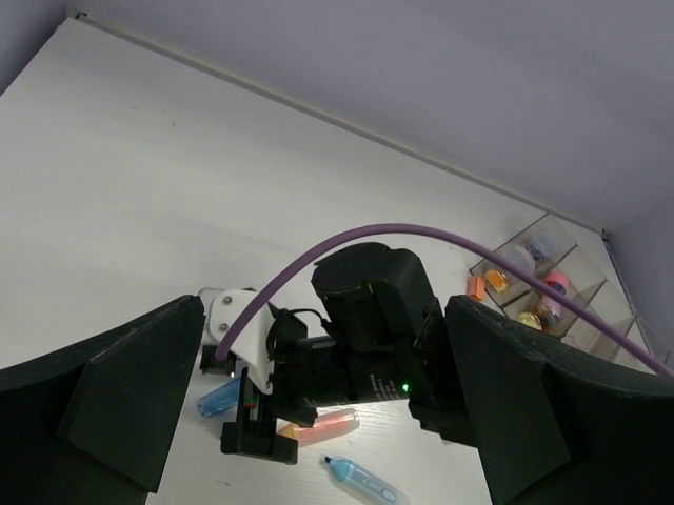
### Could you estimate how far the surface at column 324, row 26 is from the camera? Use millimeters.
About 633 mm.

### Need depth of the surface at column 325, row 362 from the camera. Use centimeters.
The camera is 30.3 cm from the surface at column 325, row 362.

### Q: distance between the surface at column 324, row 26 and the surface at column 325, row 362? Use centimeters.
Approximately 54.6 cm.

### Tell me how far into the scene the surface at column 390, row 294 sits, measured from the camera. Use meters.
Roughly 0.246 m from the viewpoint.

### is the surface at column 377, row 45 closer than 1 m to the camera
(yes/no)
yes

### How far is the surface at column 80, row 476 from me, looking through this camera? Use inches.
That's 3.2 in.

